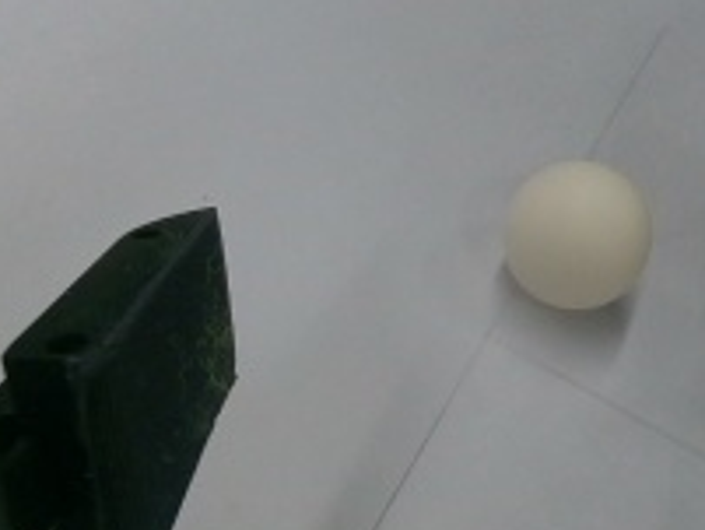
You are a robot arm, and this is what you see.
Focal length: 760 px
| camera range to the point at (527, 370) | 19.9 centimeters |
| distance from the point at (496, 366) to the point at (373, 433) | 4.0 centimeters |
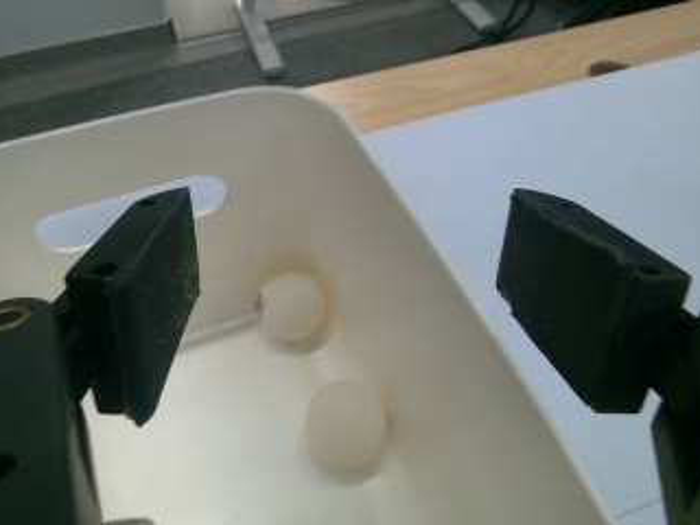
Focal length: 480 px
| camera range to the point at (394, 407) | 22.6 centimeters |
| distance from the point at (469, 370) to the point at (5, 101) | 175.4 centimeters |
